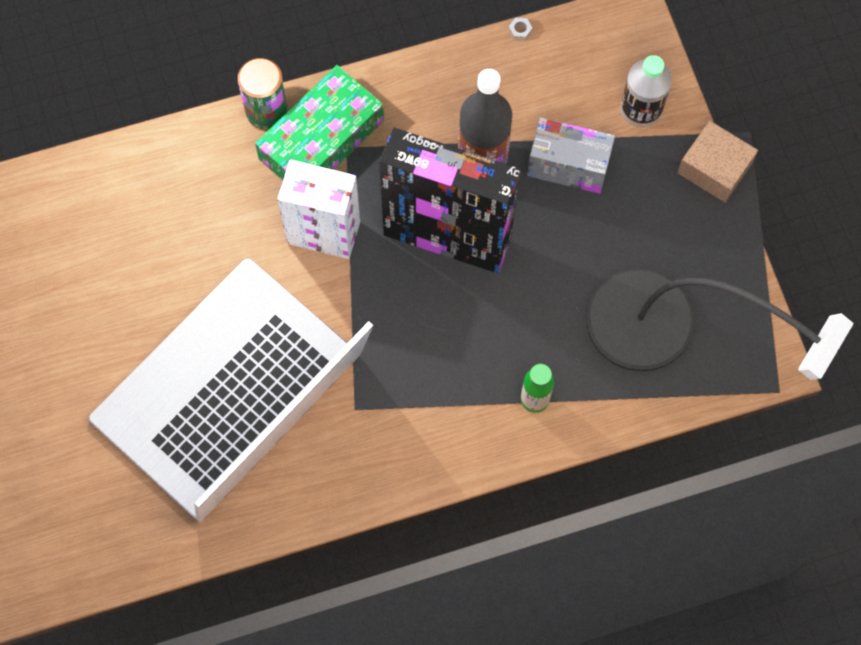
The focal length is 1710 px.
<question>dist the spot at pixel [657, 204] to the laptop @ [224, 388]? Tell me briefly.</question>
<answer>Roughly 0.72 m.</answer>
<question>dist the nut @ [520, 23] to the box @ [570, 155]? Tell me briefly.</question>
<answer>Roughly 0.28 m.</answer>
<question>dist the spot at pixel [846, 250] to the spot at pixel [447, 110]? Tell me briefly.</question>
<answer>Roughly 1.00 m.</answer>
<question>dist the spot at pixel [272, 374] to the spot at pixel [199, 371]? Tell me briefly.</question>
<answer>Roughly 0.11 m.</answer>
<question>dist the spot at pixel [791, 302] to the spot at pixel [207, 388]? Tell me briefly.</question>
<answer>Roughly 1.26 m.</answer>
